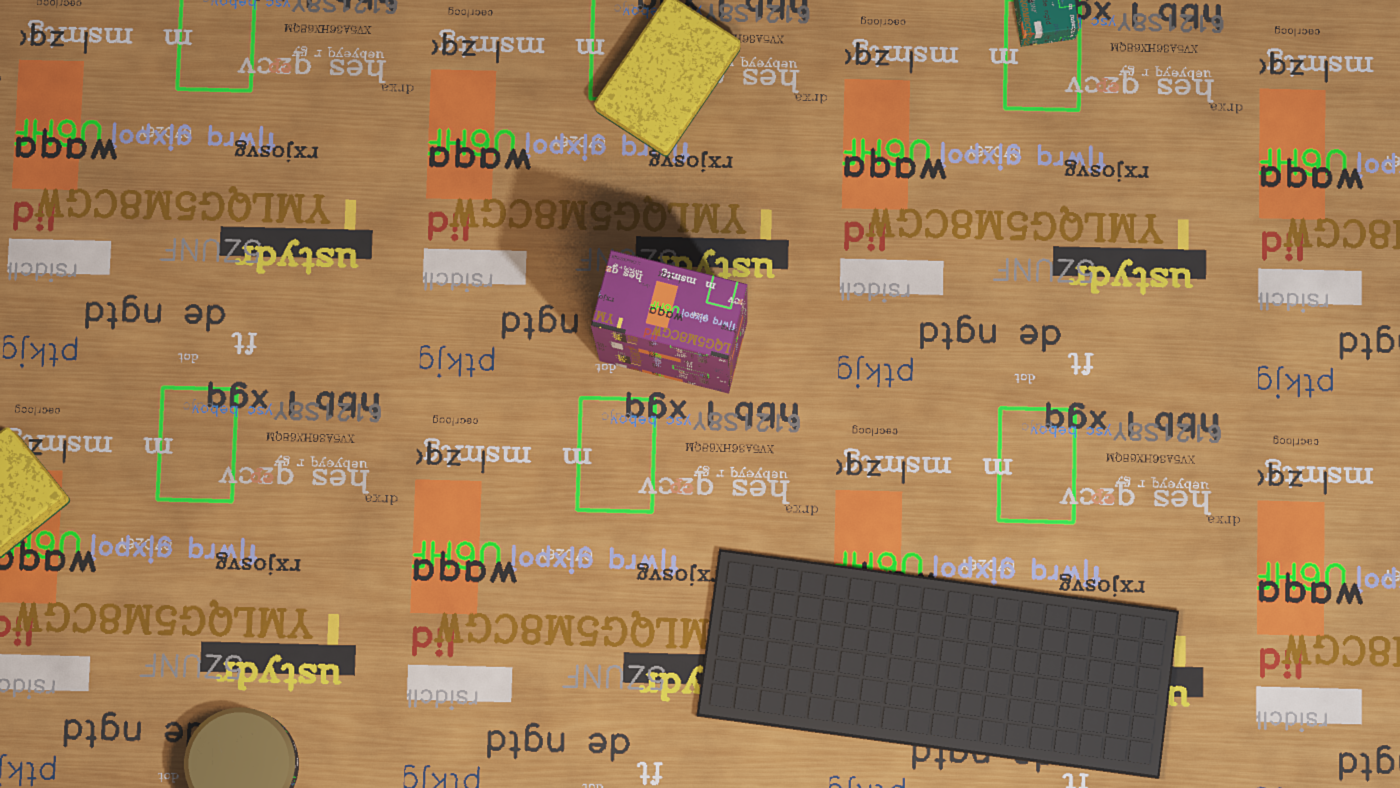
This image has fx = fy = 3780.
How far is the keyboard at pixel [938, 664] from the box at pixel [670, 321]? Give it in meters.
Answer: 0.35 m.
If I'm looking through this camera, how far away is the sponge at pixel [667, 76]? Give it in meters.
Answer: 2.97 m.
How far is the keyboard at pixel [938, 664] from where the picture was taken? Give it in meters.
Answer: 2.91 m.
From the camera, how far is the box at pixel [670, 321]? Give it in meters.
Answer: 2.79 m.
